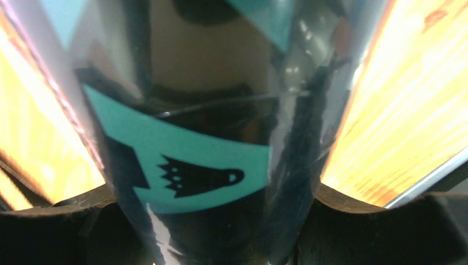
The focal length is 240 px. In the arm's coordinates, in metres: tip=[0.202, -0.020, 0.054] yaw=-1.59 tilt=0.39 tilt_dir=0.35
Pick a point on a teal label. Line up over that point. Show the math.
Teal label: at (205, 170)
Going straight down, the gripper lands at: (232, 127)
Gap right in the image ≈ 0.013 m, ignoring height (the point only appears left of the landing spot because of the viewpoint)
Gap up in the image ≈ 0.055 m, ignoring height (the point only appears below the landing spot because of the viewpoint)
Image right, in the arm's axes = (cos(yaw), sin(yaw)) = (cos(-1.59), sin(-1.59)) = (-0.019, -1.000)
Image up, in the arm's axes = (-sin(yaw), cos(yaw)) = (1.000, -0.019)
Move = gap right × image right + gap up × image up = 0.013 × (-0.019, -1.000) + 0.055 × (1.000, -0.019) = (0.055, -0.014) m
New position = tip + move = (0.202, -0.020) + (0.055, -0.014) = (0.257, -0.034) m
Length of the move = √(0.055² + (-0.014)²) = 0.057 m
Lined up before the move (within 0.02 m)? 0.057 ≥ 0.02, so no
